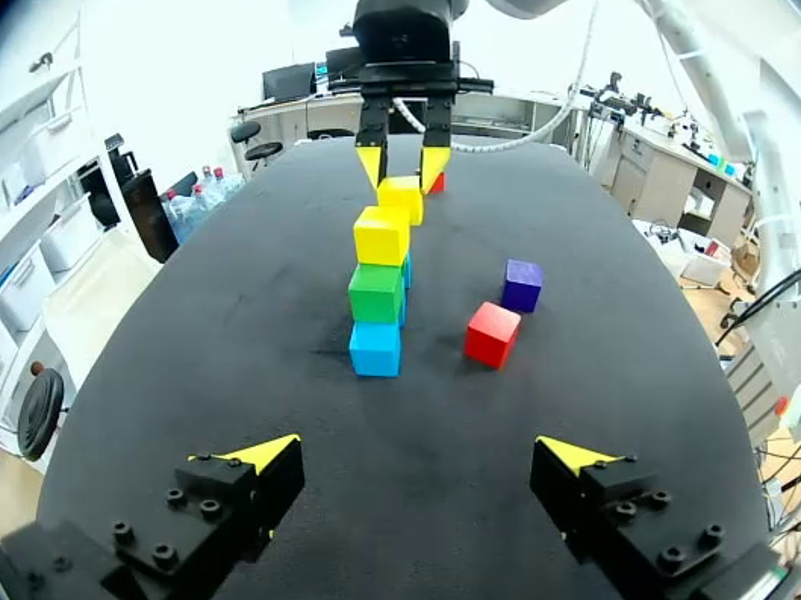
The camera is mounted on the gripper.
From this photo, how wide is the blue cube located at [376, 341] (inches)?
approximately 1.3 in

Estimate the green cube located at [376, 288]'s real width, not how big it looks in the image. I need it in inches.
approximately 1.3 in

Planning a pinch grasp on the red cube located at [494, 326]: how wide is it (inches)?
approximately 1.3 in

